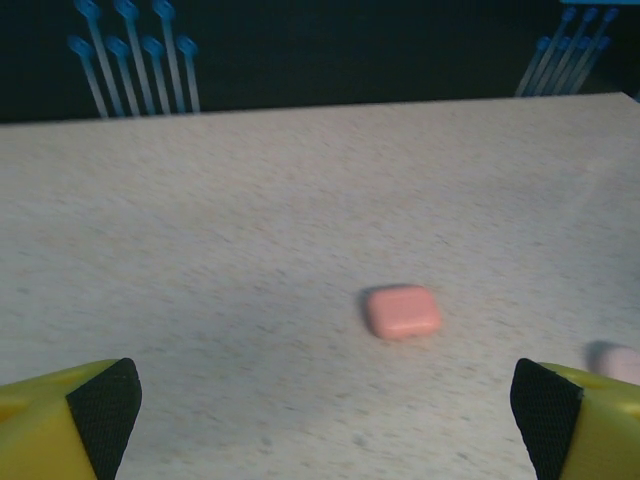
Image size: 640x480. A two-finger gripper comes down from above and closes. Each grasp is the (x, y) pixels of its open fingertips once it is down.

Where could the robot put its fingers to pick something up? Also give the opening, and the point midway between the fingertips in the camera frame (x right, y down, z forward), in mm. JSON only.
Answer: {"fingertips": [[390, 275], [412, 366]], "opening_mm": 87, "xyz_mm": [68, 66, 330]}

